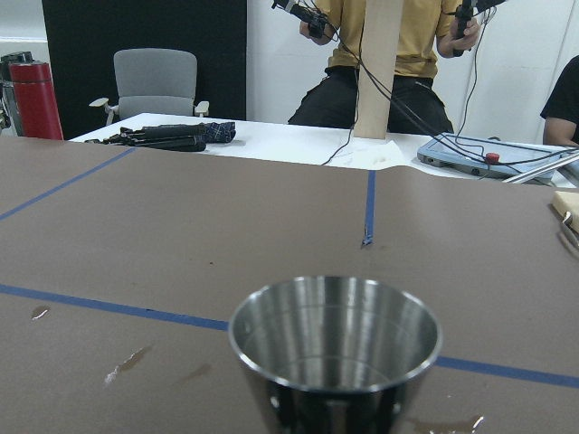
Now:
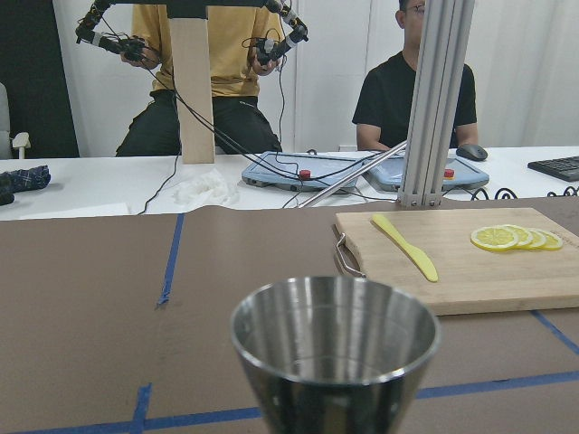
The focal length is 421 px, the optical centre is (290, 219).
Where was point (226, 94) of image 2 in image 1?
[402, 73]
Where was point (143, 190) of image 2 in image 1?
[317, 155]
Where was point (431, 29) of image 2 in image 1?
out of view
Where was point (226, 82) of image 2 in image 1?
[404, 61]
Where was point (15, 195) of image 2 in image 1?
[207, 145]
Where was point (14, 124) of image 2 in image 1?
[198, 93]
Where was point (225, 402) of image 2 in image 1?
[453, 348]
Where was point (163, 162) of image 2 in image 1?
[334, 133]
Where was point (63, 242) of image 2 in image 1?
[263, 178]
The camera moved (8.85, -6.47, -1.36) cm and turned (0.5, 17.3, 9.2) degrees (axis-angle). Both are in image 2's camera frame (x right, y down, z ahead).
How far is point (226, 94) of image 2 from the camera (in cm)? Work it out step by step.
In image 1: (402, 73)
Lens distortion: small
Without the rotation = (402, 73) rotated by (-0.5, -17.3, -9.2) degrees = (249, 75)
Parallax in x = 249 - 226 = 23 px
Pixels from centre = 249 - 290 = -41 px
Depth = (focal length × move right - pixels from centre × move ahead) / parallax = (421 × 8.85 - (-41) × (-1.36)) / 23 = (3725.85 - 55.76) / 23 = 3670.09 / 23 = 159.6 cm
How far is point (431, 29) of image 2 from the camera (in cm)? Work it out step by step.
In image 1: out of view, so can't triangulate
Depth ≈ 59.3 cm
